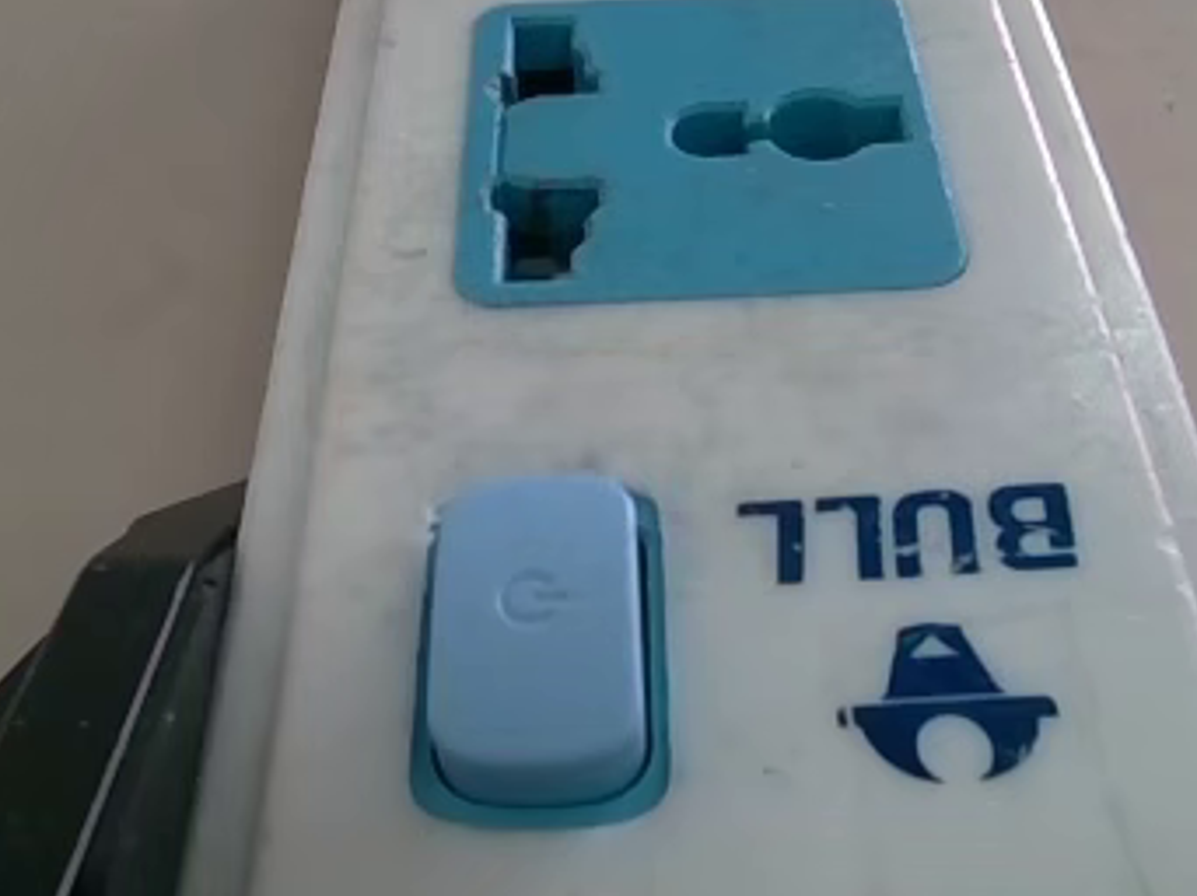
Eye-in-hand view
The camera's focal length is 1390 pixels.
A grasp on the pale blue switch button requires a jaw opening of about 1 centimeter.
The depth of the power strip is 7 centimeters.
